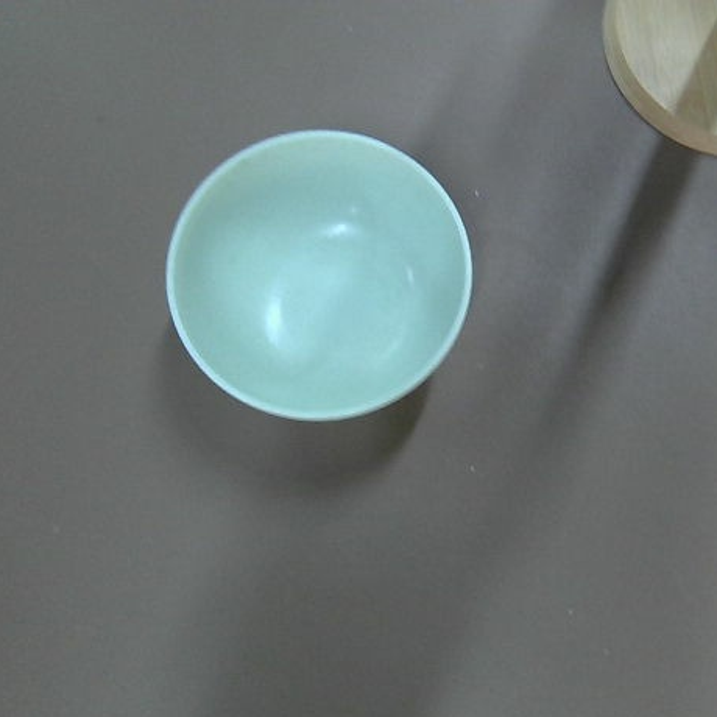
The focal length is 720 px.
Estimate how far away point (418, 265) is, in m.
0.366
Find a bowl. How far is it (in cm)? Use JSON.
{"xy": [320, 257], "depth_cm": 37.6}
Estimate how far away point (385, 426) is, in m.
0.365
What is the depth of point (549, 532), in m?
0.357
